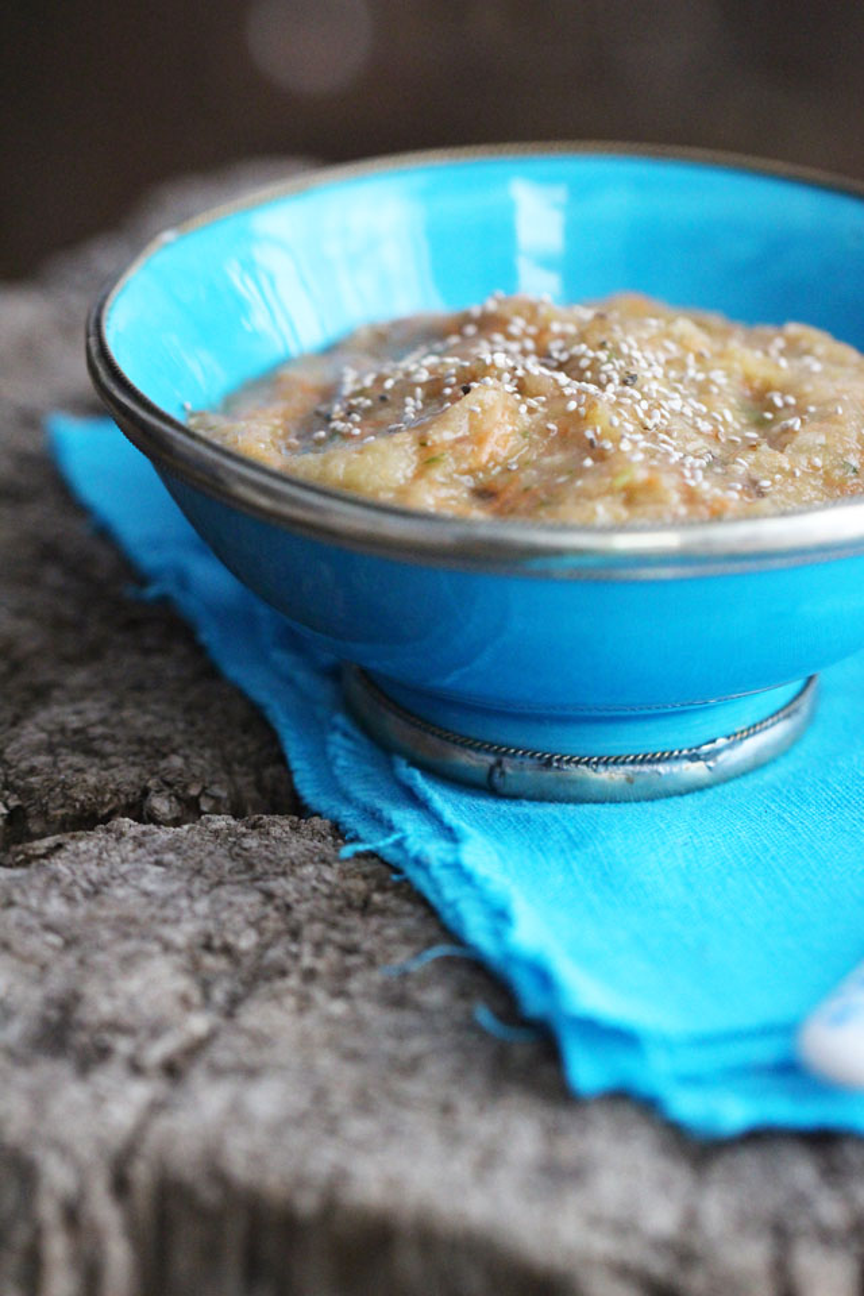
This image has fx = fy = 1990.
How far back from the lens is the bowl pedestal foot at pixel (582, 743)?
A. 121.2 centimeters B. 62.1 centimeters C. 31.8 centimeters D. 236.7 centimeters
C.
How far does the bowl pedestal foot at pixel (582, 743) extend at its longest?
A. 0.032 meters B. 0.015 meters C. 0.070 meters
C.
